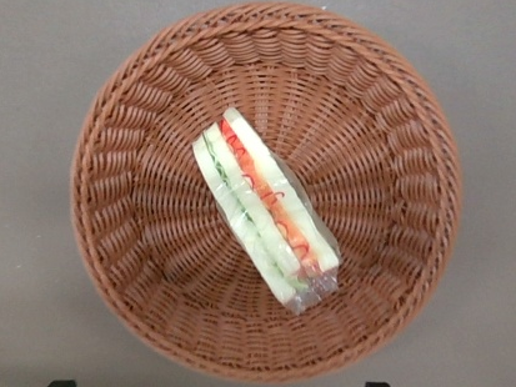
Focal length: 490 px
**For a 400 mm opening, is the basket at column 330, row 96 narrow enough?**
yes

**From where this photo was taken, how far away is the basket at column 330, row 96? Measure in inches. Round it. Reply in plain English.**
The z-distance from the camera to the basket at column 330, row 96 is 15 in.

